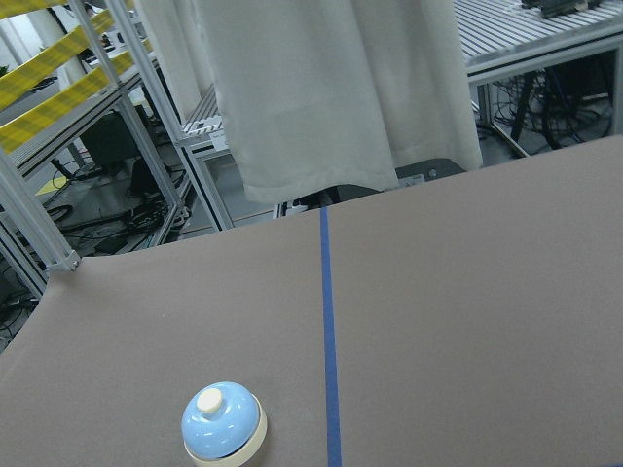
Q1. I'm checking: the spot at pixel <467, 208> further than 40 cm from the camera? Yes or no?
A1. yes

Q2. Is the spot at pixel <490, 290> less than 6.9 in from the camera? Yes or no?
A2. no

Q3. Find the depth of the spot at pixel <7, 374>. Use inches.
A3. Roughly 21.8 in from the viewpoint.

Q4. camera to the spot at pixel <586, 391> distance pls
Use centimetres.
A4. About 31.9 cm from the camera.

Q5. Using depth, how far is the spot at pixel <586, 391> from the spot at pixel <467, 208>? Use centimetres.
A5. ~25.8 cm

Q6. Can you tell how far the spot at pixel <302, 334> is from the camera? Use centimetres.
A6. Maybe 45.5 cm.

